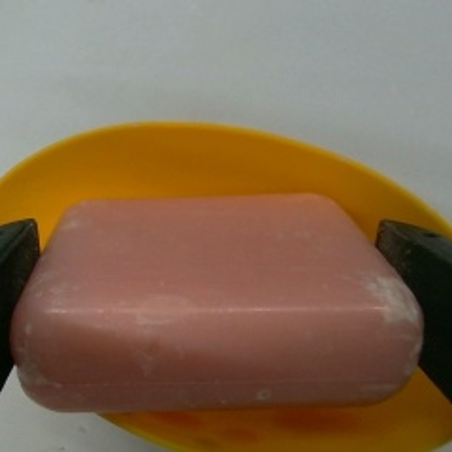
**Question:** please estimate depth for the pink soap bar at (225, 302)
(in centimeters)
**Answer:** 6.8 cm.

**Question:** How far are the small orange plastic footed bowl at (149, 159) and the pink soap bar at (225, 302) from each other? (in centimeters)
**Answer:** 6.2 cm.

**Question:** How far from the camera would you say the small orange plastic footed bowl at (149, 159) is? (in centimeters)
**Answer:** 11.9 cm.

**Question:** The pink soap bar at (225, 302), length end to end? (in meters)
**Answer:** 0.068 m.

